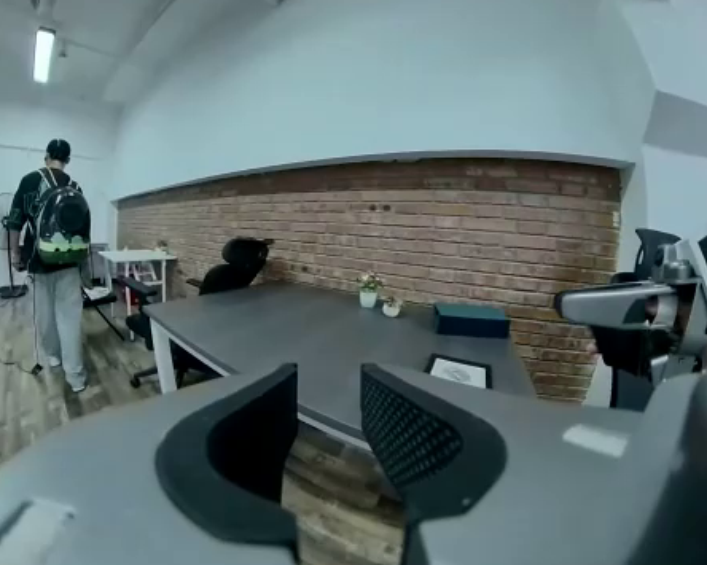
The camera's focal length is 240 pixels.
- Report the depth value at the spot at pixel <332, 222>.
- Looks like 1.214 metres.
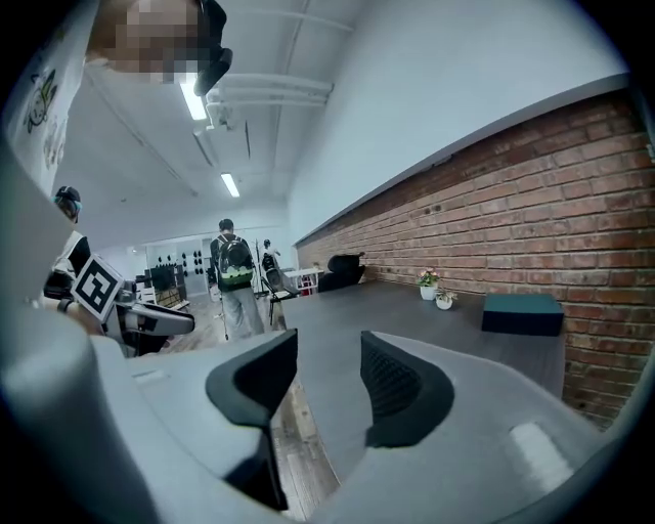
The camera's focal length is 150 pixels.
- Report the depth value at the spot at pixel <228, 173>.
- Looks like 2.465 metres.
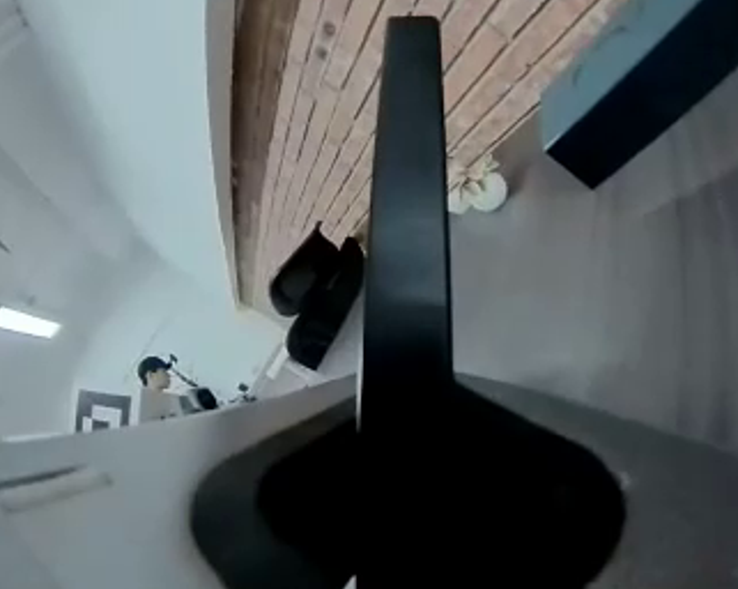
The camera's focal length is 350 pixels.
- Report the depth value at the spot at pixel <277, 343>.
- Looks like 4.367 metres.
